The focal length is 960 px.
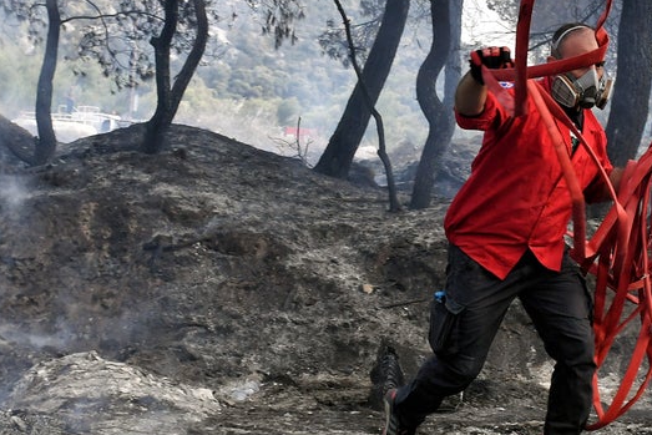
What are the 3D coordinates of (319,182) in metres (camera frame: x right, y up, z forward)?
(-0.07, 0.40, 11.02)

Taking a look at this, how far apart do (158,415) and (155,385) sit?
64cm

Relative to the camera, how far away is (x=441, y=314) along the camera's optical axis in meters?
3.79

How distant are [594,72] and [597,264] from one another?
896 mm

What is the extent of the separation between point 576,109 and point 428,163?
23.8ft

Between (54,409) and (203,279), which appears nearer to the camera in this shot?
(54,409)

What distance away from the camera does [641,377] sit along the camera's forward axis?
25.7 feet

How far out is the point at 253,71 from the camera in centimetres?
6507

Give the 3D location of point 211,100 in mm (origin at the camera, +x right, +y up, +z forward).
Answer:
(-6656, 6807, 55649)

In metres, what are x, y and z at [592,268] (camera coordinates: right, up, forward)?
(1.19, -0.23, 4.24)

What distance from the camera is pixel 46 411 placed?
5284mm

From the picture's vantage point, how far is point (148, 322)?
7.73 meters

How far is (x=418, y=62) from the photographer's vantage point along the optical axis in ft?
238

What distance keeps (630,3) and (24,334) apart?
6.47 m

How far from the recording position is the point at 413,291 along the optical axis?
8275mm

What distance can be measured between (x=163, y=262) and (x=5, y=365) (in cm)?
184

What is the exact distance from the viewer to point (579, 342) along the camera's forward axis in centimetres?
375

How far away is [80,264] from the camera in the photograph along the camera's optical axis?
28.2 ft

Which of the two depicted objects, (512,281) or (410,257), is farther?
(410,257)

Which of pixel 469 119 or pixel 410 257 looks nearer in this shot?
pixel 469 119

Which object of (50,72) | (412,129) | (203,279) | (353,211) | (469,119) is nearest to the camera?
(469,119)

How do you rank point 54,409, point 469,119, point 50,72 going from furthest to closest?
point 50,72 > point 54,409 > point 469,119

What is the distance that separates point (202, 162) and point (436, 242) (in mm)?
3178
